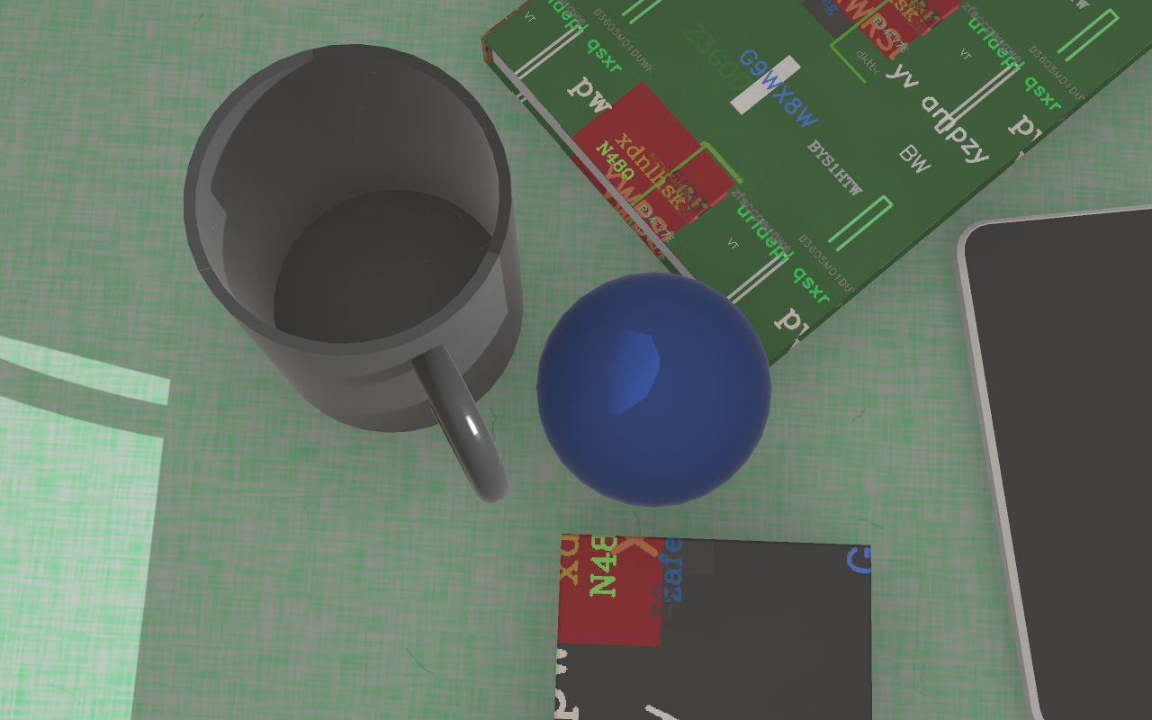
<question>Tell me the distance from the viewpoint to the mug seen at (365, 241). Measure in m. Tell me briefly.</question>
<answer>The depth of the mug seen at (365, 241) is 0.47 meters.</answer>
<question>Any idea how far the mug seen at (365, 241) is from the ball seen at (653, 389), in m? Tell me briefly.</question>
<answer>From the mug seen at (365, 241) to the ball seen at (653, 389) it is 0.12 meters.</answer>
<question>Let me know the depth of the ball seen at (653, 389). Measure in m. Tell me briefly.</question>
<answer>Looking through the camera, the ball seen at (653, 389) is about 0.39 meters away.</answer>
